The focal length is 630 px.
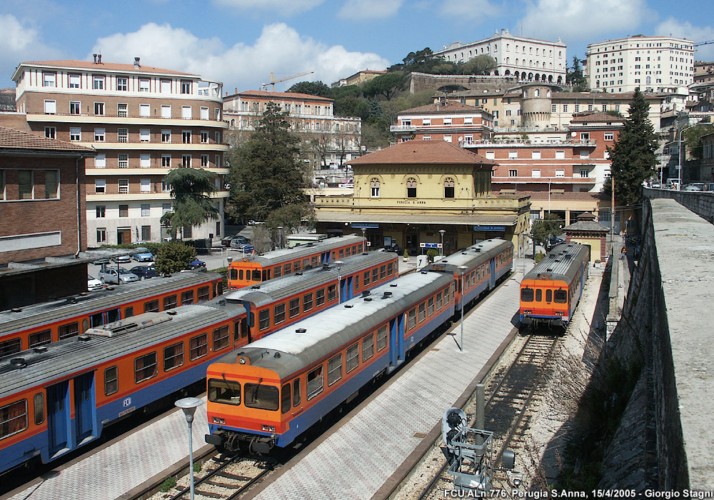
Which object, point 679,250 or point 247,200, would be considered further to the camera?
point 247,200

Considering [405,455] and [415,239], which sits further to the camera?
[415,239]

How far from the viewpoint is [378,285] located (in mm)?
29672

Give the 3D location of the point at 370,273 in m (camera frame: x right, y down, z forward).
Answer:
(0.60, 1.06, 28.69)

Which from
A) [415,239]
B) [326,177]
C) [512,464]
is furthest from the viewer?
[326,177]

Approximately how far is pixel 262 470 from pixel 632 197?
5334cm

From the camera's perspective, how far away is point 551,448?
45.1ft

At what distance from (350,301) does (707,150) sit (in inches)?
1834

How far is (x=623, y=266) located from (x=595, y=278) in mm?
1839

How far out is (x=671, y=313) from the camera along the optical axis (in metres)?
8.91

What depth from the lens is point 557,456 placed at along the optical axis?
12.8 metres

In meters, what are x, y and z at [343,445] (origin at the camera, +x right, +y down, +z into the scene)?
(-0.29, 4.26, 13.73)

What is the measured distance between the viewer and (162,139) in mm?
50844

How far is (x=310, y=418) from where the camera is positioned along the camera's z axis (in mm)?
13195

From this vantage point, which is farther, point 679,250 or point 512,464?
point 679,250

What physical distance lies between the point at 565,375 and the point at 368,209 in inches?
1430

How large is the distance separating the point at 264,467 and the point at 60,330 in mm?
7578

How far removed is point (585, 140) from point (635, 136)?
10.6 metres

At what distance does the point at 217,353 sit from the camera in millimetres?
17078

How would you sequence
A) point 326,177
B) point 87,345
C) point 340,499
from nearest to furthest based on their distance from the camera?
point 340,499 → point 87,345 → point 326,177

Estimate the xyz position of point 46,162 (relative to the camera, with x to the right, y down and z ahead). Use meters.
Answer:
(-10.85, -3.06, 22.02)

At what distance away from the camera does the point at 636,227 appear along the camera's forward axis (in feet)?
182

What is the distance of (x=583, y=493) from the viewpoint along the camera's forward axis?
941 centimetres
